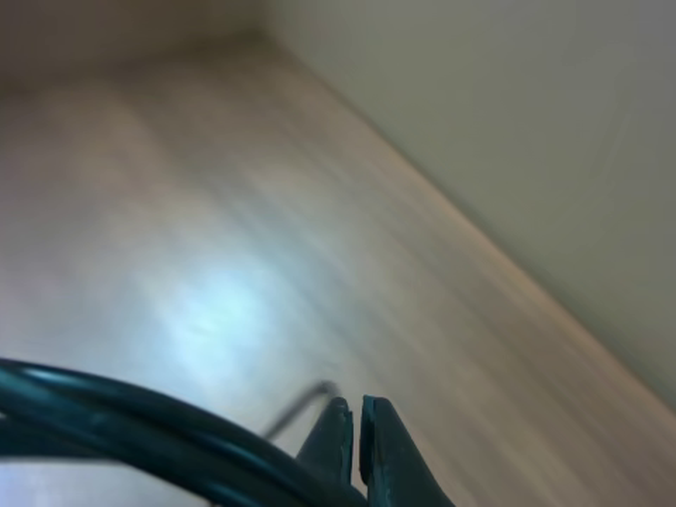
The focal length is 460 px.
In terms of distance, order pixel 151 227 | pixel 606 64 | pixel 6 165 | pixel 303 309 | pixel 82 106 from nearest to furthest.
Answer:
pixel 606 64 → pixel 303 309 → pixel 151 227 → pixel 6 165 → pixel 82 106

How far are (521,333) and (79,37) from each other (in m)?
0.725

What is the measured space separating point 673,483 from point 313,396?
35.5 cm

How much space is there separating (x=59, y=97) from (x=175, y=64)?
178 millimetres

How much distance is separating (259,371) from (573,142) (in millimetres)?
383

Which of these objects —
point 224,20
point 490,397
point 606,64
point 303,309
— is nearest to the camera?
point 606,64

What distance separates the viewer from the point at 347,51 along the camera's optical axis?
672 mm

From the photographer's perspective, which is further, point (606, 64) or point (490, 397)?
point (490, 397)

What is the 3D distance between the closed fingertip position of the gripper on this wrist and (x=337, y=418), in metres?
0.016

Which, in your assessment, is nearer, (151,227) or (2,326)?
(2,326)

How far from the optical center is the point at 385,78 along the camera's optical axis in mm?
629

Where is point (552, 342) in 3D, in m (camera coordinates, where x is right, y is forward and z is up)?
(0.240, 0.497, -0.100)

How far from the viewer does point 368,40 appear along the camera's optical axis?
2.040 ft

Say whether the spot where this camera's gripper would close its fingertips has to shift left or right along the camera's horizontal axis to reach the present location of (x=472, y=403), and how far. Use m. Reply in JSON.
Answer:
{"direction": "right", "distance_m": 0.131}

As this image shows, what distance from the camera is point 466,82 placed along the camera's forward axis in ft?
1.683

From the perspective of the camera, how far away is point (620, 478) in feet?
1.368

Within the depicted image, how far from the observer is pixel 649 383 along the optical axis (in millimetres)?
475

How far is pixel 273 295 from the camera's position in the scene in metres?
0.510

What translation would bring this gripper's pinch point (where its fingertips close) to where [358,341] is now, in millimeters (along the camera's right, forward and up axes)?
(18, 389, -59)

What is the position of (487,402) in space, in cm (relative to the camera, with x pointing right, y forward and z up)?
(15.2, 45.4, -15.0)

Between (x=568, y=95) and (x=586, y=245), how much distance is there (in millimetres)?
160

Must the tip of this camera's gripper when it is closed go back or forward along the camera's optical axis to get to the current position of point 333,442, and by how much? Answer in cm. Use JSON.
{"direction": "back", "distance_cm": 2.3}

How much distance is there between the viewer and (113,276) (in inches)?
20.09

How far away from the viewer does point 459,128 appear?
554 mm

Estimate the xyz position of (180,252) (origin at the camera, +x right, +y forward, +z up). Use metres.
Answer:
(-0.180, 0.535, 0.001)

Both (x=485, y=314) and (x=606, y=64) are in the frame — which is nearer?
(x=606, y=64)

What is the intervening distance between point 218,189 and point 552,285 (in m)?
0.433
